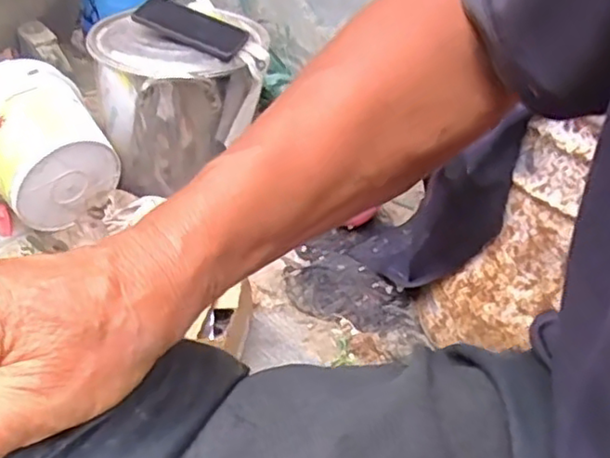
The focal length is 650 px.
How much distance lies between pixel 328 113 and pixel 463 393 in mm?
144

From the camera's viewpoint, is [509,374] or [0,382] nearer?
[0,382]

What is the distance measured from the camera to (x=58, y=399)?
7.77 inches

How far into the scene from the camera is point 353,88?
0.969 feet

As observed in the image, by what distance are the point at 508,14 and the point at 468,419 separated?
0.176 meters

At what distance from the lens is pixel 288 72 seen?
49.22 inches

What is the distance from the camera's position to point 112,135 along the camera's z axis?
97.5 cm

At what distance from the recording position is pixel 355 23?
0.320m

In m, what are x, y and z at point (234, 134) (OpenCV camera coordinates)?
(-0.108, -0.142, 0.971)

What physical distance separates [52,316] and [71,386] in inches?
0.93

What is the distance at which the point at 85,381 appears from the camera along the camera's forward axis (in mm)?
203

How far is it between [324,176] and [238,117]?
0.708m

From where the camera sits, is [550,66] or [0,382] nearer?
[0,382]

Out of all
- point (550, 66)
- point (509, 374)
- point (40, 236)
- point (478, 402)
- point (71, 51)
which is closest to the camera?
point (550, 66)

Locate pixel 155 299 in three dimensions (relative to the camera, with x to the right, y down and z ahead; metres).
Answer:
(-0.053, 0.025, 0.222)

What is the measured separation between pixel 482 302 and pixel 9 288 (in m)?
0.693

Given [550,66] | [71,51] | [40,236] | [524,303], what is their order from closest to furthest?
[550,66] → [524,303] → [40,236] → [71,51]

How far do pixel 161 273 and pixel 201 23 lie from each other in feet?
2.622

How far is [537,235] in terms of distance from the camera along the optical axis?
74.0 centimetres

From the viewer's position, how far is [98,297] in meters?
0.211

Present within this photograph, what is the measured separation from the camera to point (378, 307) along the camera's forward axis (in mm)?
935

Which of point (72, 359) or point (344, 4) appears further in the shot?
point (344, 4)

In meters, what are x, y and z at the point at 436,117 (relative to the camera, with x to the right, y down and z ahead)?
(0.057, -0.050, 0.305)
